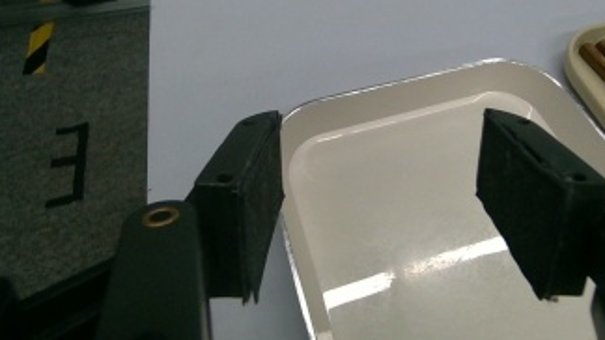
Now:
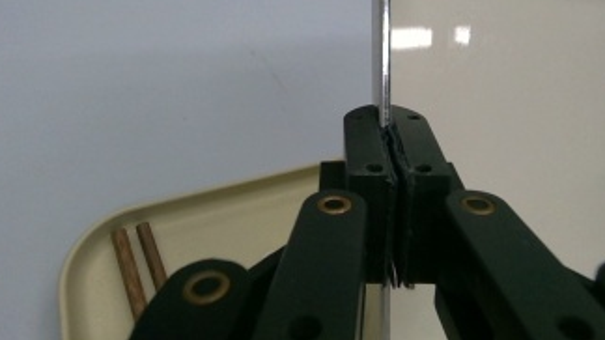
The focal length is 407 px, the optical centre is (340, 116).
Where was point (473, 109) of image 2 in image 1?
out of view
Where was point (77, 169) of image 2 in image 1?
[514, 7]
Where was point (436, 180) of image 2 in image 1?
on the gripper
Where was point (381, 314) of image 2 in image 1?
out of view
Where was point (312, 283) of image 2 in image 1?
on the gripper
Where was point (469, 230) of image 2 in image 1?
on the gripper
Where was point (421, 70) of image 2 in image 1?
out of view
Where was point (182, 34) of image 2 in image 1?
out of view
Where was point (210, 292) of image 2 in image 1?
on the gripper
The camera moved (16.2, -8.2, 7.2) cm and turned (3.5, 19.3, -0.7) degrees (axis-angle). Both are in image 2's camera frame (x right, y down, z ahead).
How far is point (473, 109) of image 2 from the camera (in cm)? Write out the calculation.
Same point in image 1: out of view, so can't triangulate
Estimated depth ≈ 15.6 cm
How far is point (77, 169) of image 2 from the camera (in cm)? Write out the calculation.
Same point in image 1: (514, 7)
Lens distortion: small
Corrected for the turn = (514, 7) rotated by (-3.5, -19.3, 0.7) degrees = (367, 42)
Disparity in x = 367 − 77 = 290 px
Pixels from centre = 367 − 340 = 27 px
Depth = (focal length × move right − pixels from centre × move ahead) ÷ disparity = (407 × 16.2 − 27 × 7.2) ÷ 290 = (6593.4 − 194.4) ÷ 290 = 6399 ÷ 290 = 22.1 cm
